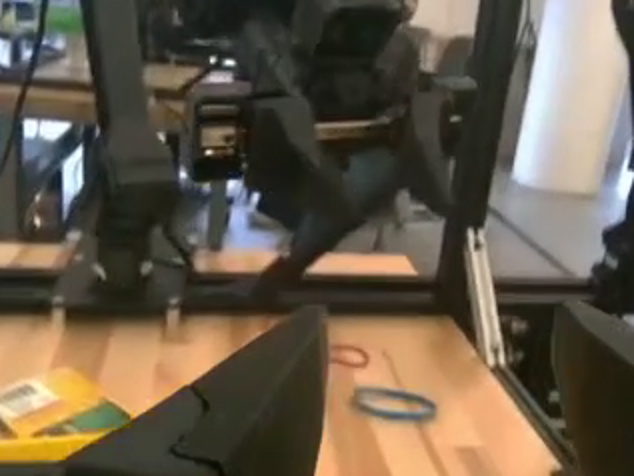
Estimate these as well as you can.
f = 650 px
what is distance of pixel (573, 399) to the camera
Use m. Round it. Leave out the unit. 0.09
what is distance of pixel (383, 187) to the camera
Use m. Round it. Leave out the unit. 0.40
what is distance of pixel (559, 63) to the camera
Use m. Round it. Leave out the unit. 4.12
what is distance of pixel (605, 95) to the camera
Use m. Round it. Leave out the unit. 4.09
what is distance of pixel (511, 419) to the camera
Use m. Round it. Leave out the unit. 0.56
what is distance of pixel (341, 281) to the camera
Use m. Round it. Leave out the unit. 0.77
